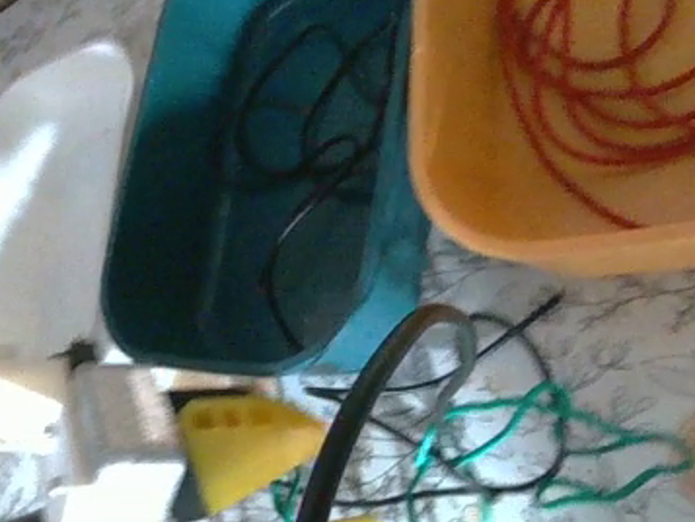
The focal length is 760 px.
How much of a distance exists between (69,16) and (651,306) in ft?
1.689

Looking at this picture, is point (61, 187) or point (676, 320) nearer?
point (676, 320)

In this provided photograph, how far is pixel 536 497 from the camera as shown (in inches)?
11.57

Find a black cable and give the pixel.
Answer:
[335, 431]

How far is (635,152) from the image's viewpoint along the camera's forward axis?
0.310 m

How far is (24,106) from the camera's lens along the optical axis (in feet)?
1.659

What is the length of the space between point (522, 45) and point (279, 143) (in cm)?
14.1

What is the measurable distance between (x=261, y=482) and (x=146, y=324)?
0.121 meters

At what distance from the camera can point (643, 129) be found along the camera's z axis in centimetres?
31.1

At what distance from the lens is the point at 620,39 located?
1.084 ft

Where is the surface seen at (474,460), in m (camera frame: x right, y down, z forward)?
(0.051, 0.082, 0.312)

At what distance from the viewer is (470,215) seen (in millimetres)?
292

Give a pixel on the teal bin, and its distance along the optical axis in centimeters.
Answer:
(158, 236), 40.3 centimeters

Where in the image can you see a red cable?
[645, 41]

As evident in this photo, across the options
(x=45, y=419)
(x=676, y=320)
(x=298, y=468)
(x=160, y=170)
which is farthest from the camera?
(x=160, y=170)

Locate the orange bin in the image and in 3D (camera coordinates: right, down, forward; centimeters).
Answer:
(470, 176), at (4.8, -3.3, 31.1)

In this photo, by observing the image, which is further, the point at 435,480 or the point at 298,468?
the point at 298,468

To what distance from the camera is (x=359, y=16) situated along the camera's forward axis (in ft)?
1.372

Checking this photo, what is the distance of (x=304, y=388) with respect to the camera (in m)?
0.369

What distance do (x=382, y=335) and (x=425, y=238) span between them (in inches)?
1.96

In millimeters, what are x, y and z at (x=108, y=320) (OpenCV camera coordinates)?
(-118, 29, 364)
